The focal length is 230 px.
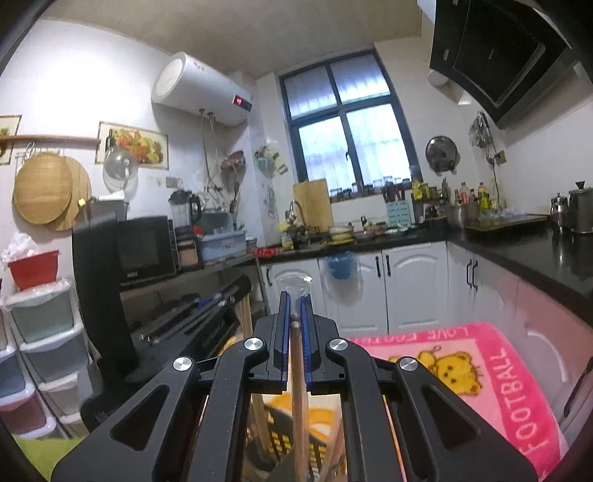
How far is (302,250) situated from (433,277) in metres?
0.876

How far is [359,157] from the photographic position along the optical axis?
1.916m

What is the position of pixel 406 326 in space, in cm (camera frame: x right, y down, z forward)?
(72.1, 53.7, 127.2)

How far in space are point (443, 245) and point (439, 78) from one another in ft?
4.814

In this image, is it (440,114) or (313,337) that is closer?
(313,337)

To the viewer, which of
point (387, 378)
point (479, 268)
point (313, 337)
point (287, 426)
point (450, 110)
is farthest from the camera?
point (450, 110)

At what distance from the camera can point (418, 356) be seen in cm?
41.8

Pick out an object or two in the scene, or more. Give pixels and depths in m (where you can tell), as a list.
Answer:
- pink bear-print blanket [481,370]
- black slotted basket [281,426]: 0.182 m
- black L-shaped counter [526,252]

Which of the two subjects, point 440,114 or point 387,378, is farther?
point 440,114

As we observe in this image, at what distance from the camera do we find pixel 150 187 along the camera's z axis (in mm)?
1235

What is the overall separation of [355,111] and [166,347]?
2316 mm

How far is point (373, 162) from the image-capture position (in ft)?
6.118

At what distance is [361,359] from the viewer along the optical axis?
0.070m

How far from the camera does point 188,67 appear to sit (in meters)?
1.041

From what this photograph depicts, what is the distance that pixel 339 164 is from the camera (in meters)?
2.012

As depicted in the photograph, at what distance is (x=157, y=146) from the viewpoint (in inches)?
50.46

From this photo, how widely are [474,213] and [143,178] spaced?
2.063m

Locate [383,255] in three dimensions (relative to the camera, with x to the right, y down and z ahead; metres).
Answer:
(0.529, 0.072, 1.284)
